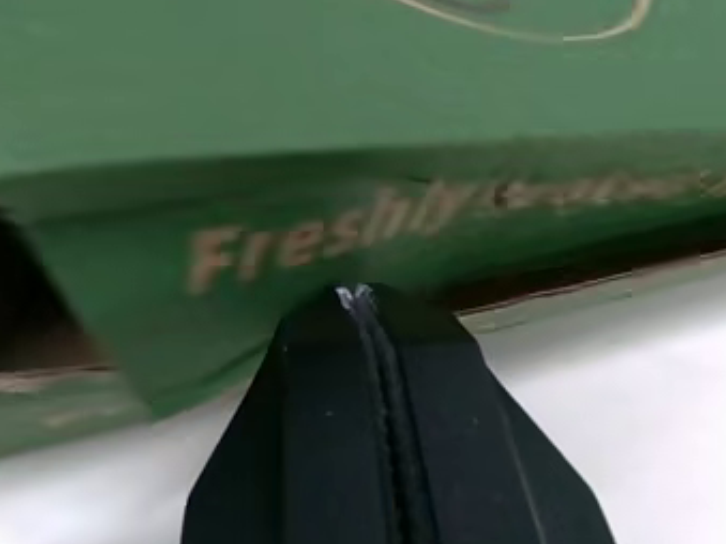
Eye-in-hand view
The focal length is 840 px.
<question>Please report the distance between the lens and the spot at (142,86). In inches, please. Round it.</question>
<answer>3 in.</answer>
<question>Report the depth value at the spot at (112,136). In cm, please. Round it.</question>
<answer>6 cm.</answer>
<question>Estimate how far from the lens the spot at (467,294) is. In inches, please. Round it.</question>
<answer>5 in.</answer>
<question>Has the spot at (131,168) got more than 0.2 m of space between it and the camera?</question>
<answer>No.</answer>
